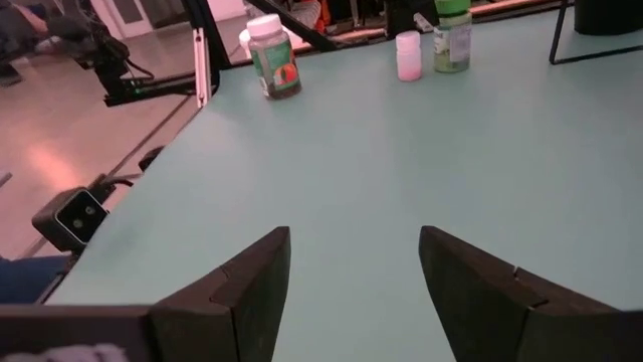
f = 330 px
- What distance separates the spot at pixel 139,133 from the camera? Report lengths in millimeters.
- 2773mm.
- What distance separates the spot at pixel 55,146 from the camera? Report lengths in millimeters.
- 2893mm.
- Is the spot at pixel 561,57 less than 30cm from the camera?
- No.
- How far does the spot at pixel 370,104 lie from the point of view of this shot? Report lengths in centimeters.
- 43.8cm.
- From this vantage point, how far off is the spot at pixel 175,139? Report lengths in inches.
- 18.6in.
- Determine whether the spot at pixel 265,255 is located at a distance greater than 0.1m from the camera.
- No.
